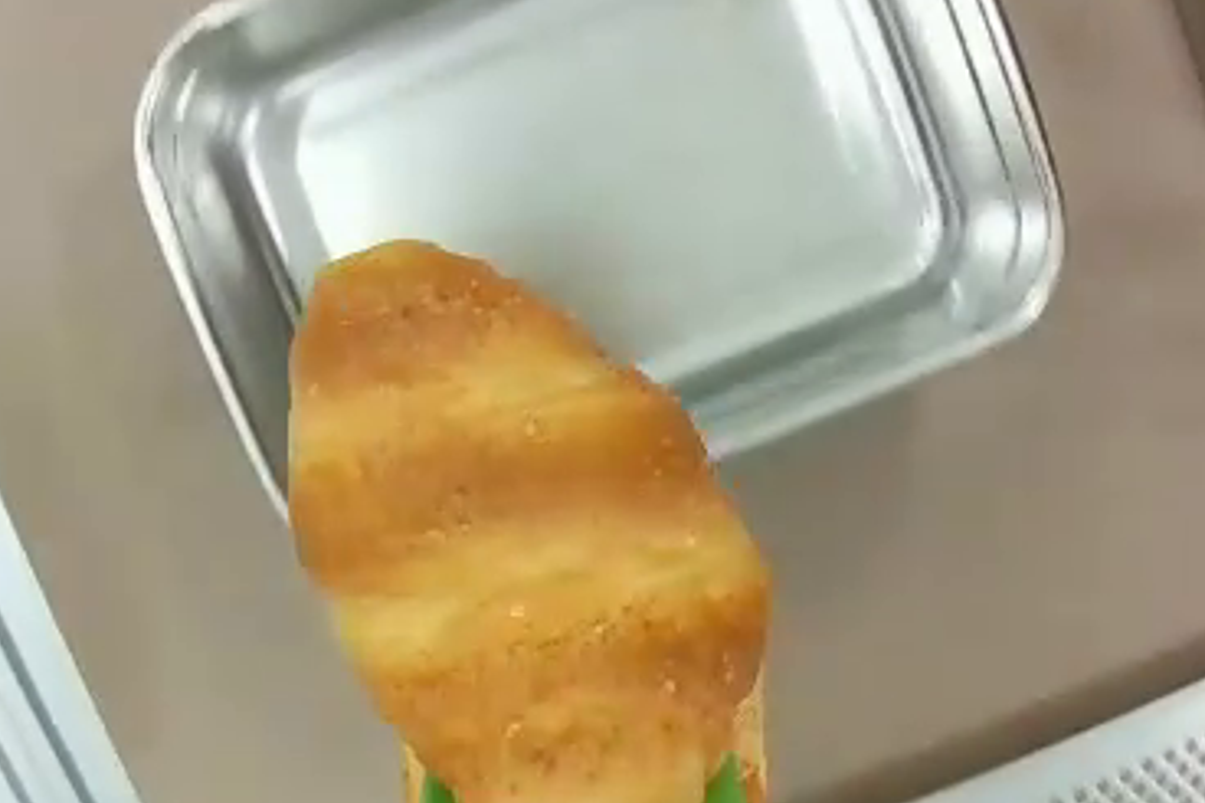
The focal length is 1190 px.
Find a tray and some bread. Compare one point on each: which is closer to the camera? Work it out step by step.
Tray: at (689, 77), depth ≈ 28.7 cm
Bread: at (522, 535), depth ≈ 11.5 cm
Depths: 11.5 < 28.7
Closer: bread
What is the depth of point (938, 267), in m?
0.28
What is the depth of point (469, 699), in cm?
11.2
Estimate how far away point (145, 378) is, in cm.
29.9
